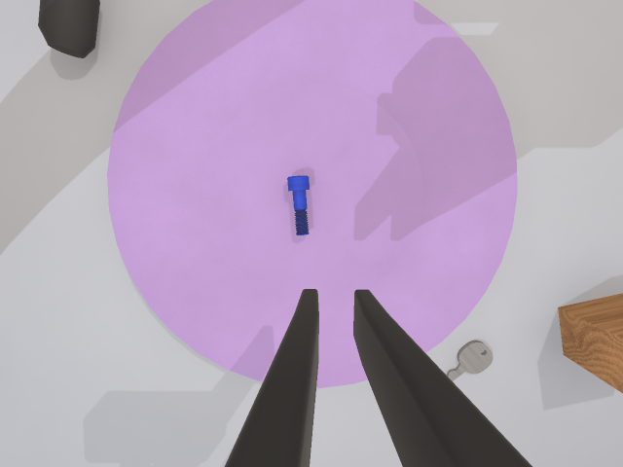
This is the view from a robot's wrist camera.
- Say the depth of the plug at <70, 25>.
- 15.2 cm
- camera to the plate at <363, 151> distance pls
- 17.8 cm
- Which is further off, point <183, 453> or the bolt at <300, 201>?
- Point <183, 453>
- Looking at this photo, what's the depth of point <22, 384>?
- 20.2 cm
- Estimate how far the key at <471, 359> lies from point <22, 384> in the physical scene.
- 29.8 cm
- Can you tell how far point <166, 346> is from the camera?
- 19.9 cm
